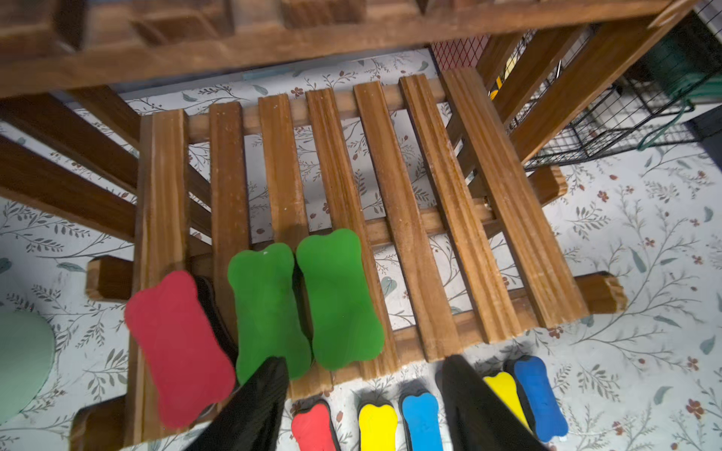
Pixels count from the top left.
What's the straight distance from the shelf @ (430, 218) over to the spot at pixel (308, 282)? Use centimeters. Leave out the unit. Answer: 10.0
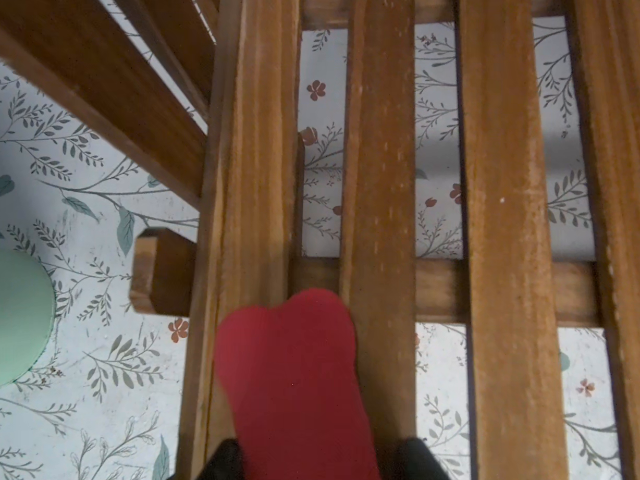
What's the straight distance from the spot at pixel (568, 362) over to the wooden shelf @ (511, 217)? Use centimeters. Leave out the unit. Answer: 18.2
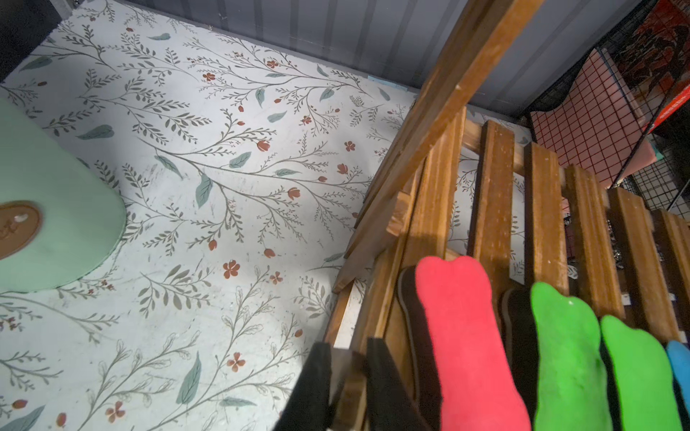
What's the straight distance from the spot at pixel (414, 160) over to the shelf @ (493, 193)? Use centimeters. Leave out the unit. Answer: 7.9
